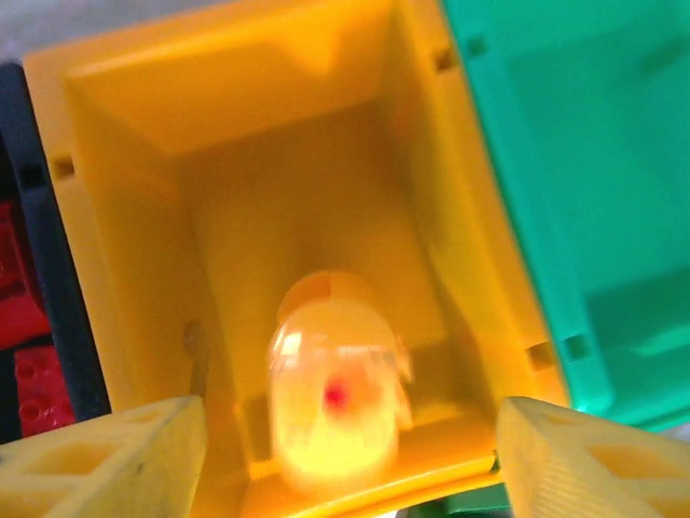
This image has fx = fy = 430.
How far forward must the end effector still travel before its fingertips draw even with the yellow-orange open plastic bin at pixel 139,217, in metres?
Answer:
0.061 m or so.
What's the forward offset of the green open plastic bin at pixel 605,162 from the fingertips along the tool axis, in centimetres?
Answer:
Roughly 12.7 cm ahead of the tips.
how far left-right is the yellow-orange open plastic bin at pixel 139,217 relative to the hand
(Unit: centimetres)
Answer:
About 7.1 cm left.
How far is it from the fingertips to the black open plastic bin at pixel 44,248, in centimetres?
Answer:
Distance is 9.4 cm.
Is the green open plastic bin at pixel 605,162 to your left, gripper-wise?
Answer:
No.
